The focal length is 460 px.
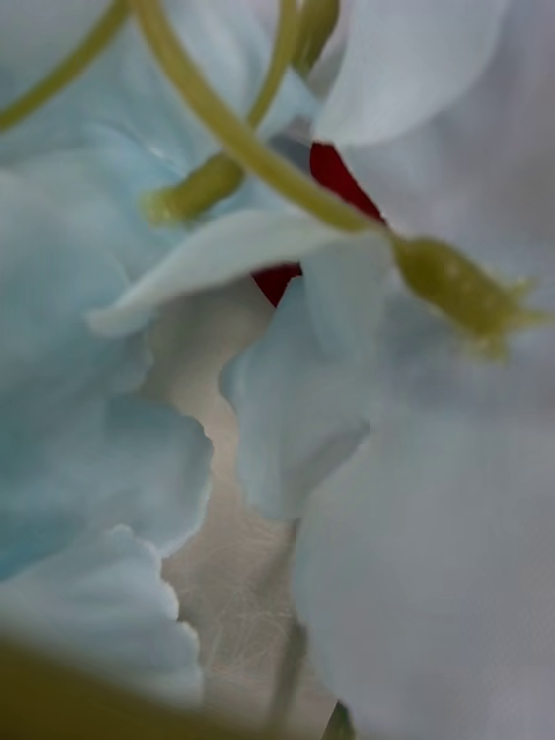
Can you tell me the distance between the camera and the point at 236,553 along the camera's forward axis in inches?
4.04

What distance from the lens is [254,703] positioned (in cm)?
11.1

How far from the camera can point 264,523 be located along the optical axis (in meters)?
0.102

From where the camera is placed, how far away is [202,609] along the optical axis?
0.344ft

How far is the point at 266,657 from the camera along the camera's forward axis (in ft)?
0.357

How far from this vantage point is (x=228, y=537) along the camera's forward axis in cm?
10.2

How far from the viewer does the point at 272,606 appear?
10.6cm

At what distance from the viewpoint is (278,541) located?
103 mm
